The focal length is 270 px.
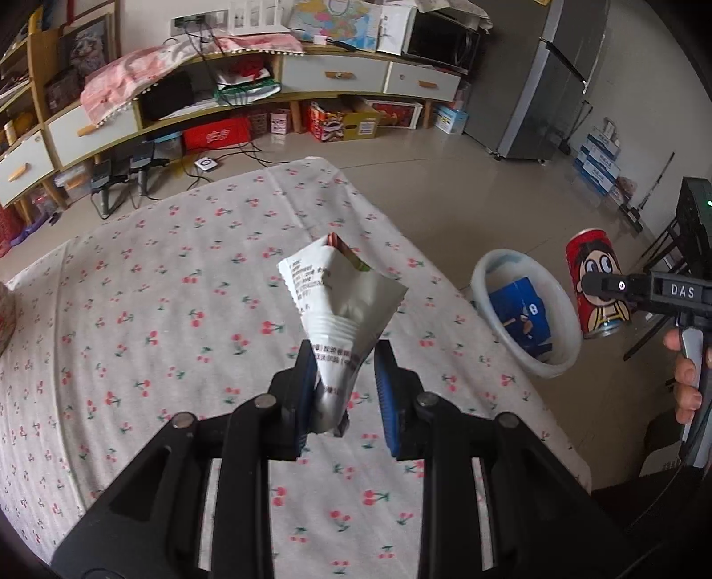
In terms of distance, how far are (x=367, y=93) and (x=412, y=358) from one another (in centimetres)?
120.5

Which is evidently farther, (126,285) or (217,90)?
(217,90)

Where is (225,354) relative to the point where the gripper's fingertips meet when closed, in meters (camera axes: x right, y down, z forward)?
(-0.092, 0.022, 0.061)

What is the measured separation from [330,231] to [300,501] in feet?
0.803

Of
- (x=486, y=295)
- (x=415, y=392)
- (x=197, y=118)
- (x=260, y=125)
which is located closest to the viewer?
(x=415, y=392)

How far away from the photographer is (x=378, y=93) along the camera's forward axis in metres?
1.037

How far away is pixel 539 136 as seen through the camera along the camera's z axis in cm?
123.3

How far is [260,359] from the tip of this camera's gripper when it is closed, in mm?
94

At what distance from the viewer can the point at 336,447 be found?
0.164 meters

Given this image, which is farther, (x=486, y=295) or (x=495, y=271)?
(x=495, y=271)

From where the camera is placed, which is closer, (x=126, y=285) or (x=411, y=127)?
(x=126, y=285)

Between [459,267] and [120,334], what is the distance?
30.37 inches

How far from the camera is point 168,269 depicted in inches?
8.88

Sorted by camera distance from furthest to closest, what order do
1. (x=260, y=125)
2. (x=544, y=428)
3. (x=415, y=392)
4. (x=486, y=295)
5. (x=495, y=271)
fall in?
(x=260, y=125), (x=495, y=271), (x=486, y=295), (x=544, y=428), (x=415, y=392)

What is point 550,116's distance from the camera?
1.114 metres

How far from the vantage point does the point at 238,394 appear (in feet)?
0.578

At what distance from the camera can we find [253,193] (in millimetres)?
299

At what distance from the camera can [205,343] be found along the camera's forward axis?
0.194m

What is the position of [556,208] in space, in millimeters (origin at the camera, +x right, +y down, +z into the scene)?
(1171, -395, 1140)

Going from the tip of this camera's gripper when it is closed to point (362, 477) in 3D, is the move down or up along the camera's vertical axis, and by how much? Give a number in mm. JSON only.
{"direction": "down", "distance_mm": 100}

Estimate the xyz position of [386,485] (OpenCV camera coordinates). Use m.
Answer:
(0.029, 0.143, 0.150)

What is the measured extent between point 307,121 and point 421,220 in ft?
2.269

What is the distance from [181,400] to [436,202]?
0.940 m

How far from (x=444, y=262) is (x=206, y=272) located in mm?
648

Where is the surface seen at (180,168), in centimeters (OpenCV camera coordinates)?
(-62.4, -42.5, 84.5)

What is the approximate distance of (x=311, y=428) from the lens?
80mm

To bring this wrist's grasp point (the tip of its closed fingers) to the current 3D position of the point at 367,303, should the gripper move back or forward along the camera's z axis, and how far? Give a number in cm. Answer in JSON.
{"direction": "back", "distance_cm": 2.8}
